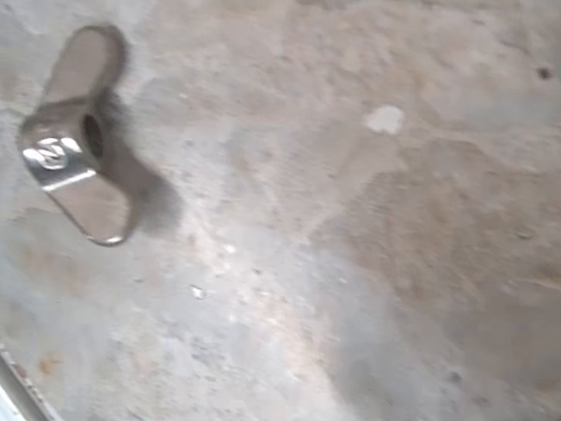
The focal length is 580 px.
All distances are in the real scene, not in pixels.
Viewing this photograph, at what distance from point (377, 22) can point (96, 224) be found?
0.286 ft

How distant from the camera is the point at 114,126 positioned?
0.551ft

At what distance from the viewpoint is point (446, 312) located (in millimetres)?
143

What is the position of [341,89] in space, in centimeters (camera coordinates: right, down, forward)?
(1.6, -2.8, 14.8)

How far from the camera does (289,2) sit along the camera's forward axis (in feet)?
0.496

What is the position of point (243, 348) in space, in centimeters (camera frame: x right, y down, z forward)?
(-1.0, 3.6, 15.9)

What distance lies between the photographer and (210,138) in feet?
0.523

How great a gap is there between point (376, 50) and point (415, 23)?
0.011 m

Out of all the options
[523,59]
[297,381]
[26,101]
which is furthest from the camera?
[26,101]

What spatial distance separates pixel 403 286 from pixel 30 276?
112 mm

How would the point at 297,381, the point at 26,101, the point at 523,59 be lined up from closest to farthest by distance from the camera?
the point at 523,59 < the point at 297,381 < the point at 26,101

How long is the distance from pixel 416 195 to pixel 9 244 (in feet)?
0.402

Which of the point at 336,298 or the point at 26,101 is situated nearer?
the point at 336,298

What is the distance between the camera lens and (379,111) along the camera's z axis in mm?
145

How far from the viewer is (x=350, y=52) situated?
147 millimetres

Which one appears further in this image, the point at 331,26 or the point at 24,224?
the point at 24,224

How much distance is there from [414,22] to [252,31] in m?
0.042

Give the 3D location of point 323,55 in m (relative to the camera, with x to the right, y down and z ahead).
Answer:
(0.011, -0.036, 0.149)

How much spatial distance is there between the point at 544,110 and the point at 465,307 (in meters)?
0.048

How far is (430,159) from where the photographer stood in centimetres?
14.2

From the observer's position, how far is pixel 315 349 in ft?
0.503

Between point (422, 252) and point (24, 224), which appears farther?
point (24, 224)

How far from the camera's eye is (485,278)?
0.139 metres
